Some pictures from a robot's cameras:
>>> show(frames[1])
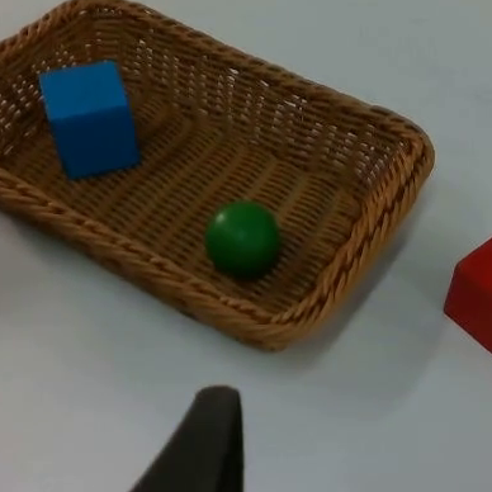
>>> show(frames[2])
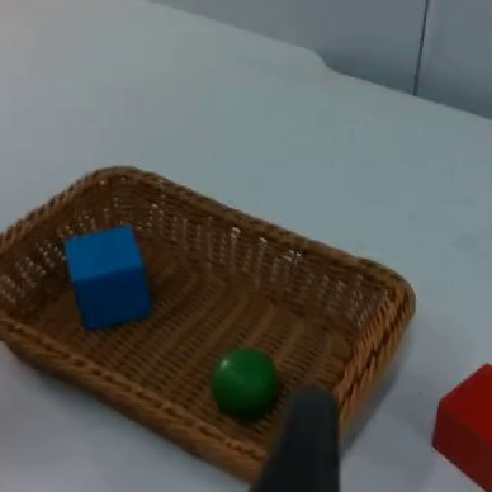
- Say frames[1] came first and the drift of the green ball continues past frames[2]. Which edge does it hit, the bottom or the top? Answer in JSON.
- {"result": "the bottom"}
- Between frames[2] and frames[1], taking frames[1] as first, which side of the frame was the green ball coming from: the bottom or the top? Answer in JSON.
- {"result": "the top"}
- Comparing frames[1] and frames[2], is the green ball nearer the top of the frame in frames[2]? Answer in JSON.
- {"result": "no"}
